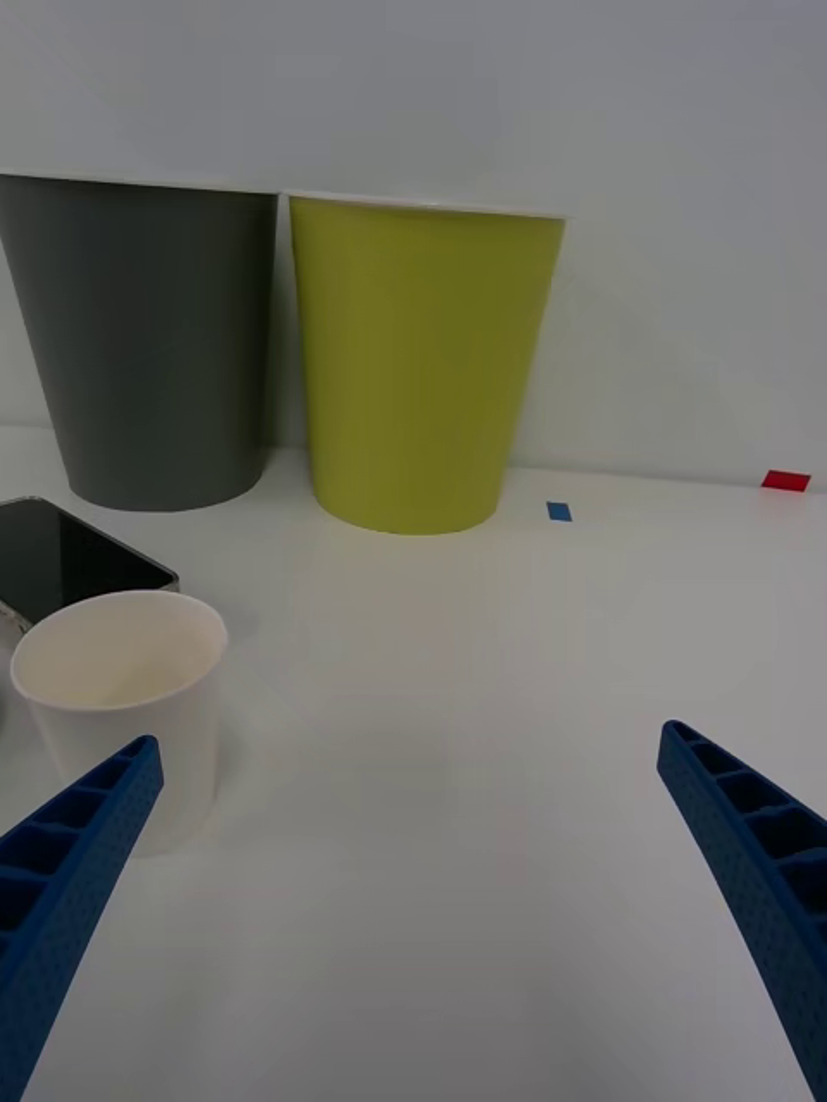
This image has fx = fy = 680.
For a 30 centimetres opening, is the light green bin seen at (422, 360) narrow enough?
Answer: Yes.
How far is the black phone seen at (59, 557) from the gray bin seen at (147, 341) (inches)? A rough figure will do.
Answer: 6 inches.
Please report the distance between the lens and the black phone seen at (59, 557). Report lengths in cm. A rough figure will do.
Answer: 38 centimetres.
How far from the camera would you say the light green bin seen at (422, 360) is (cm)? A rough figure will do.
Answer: 45 centimetres.
